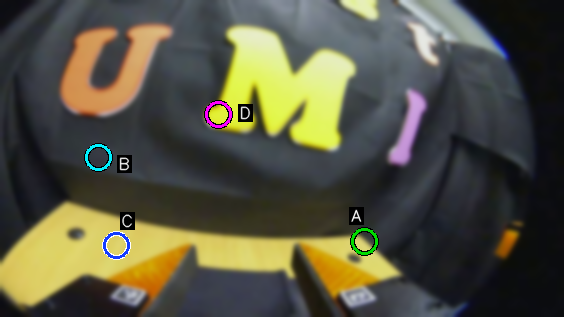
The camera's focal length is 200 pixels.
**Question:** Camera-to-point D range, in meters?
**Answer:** 0.401

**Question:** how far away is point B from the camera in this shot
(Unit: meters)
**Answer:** 0.315

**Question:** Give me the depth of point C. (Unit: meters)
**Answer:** 0.314

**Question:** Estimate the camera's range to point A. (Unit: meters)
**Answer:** 0.661

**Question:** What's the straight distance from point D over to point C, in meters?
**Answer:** 0.451

